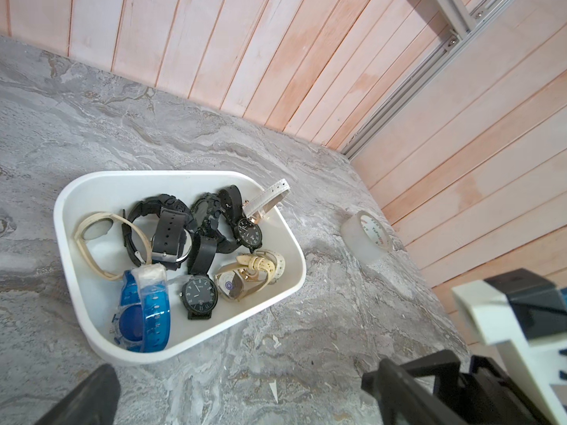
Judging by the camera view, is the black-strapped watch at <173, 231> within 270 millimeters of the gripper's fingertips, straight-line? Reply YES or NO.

YES

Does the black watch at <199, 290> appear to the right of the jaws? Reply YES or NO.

NO

